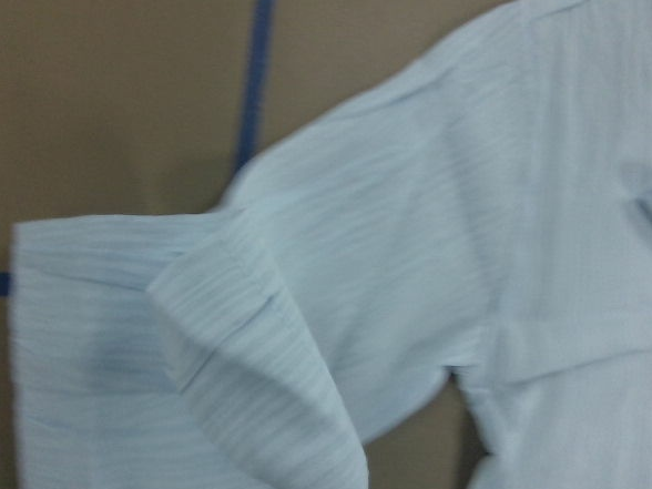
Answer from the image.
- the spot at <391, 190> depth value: 26.8 centimetres.
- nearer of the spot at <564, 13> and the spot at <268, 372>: The spot at <268, 372>.
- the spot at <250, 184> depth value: 24.3 centimetres.
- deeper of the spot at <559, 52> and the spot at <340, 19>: The spot at <559, 52>.
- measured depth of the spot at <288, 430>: 20.5 centimetres.
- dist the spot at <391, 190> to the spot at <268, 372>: 11.6 centimetres.
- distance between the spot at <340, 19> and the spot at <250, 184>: 10.2 centimetres.
